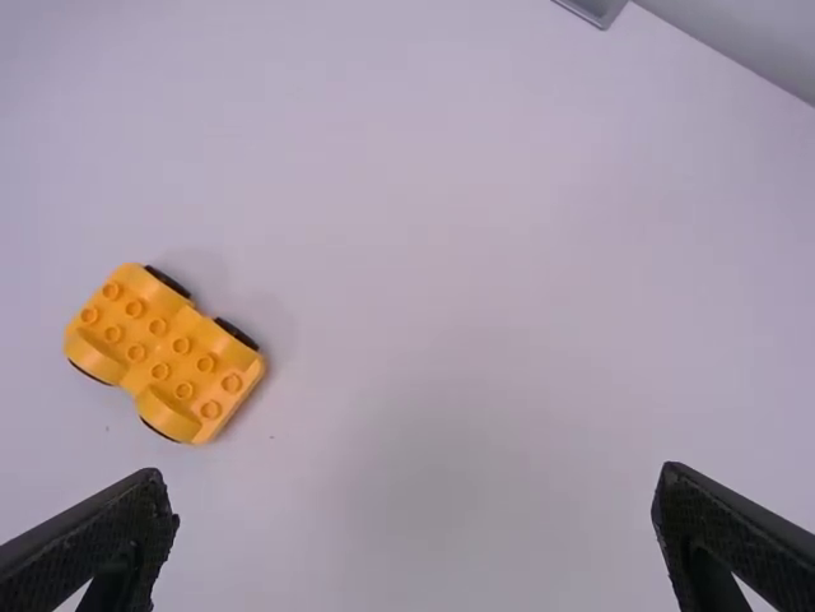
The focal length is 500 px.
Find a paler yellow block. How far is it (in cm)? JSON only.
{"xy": [140, 338], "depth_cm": 25.1}
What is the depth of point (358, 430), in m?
0.262
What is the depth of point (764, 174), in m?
0.298
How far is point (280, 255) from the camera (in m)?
0.281
